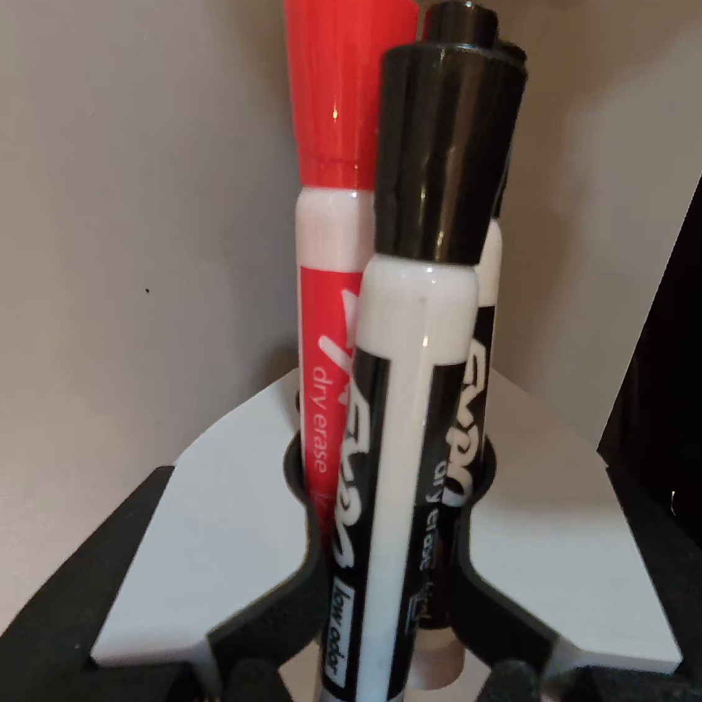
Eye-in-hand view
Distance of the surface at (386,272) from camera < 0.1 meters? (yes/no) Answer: Yes
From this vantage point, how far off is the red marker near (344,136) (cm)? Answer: Approx. 7.4 centimeters
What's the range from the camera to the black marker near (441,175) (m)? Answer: Approx. 0.062 meters
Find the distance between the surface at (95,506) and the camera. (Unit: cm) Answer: Approx. 13.9 centimeters
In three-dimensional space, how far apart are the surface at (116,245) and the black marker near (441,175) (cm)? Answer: Approx. 9.1 centimeters
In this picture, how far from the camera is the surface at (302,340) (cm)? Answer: Approx. 8.8 centimeters
